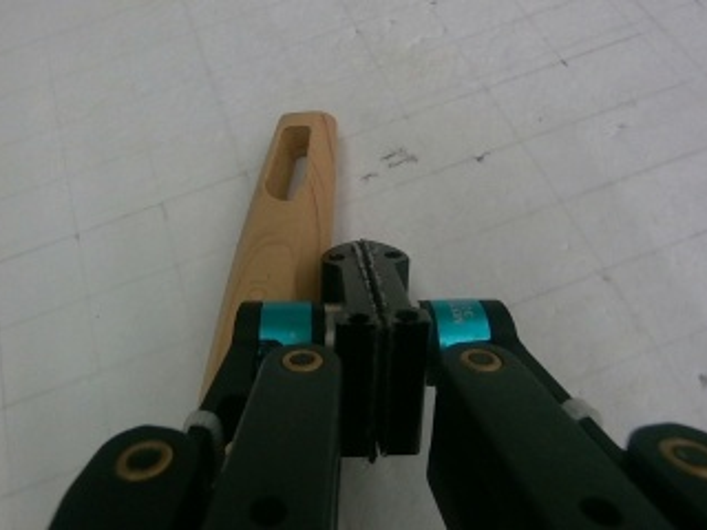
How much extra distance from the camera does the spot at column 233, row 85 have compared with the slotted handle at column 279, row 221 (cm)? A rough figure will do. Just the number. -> 4
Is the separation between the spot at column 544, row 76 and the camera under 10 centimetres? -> no
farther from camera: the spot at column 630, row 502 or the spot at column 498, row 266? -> spot at column 498, row 266
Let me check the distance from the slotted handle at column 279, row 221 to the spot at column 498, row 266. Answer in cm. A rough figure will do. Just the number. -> 5
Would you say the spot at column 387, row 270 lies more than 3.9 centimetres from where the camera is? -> yes
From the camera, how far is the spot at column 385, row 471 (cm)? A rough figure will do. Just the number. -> 10
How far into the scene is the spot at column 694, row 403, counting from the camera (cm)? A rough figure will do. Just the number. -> 10
